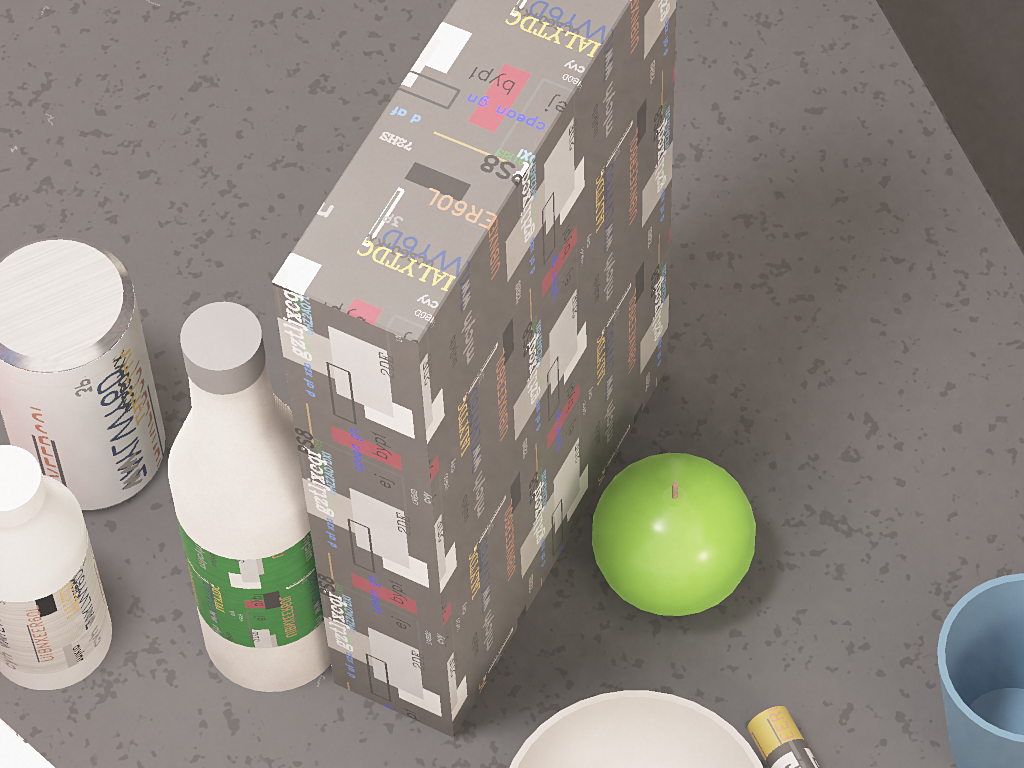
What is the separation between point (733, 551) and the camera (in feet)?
4.61

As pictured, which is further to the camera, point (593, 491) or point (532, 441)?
point (593, 491)

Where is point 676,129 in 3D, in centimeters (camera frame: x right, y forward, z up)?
(7.6, 157.9, 11.8)

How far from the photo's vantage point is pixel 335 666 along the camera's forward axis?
4.646 feet

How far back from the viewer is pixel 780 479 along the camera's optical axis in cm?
147.9

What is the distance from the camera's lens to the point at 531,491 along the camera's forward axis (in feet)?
4.51

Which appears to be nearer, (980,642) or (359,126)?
(980,642)

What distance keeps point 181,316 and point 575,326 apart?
26.0 cm

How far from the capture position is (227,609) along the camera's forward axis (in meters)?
1.37

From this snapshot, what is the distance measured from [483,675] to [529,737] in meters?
0.05

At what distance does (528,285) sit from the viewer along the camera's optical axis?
4.113ft

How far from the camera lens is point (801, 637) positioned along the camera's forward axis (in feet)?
4.72

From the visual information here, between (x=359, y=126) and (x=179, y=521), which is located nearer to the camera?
(x=179, y=521)

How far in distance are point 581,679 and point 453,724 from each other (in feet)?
0.20

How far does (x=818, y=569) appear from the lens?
1.46m

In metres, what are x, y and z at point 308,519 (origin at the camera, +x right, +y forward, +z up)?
(-0.080, 1.332, -0.053)

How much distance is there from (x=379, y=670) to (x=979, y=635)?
0.804ft
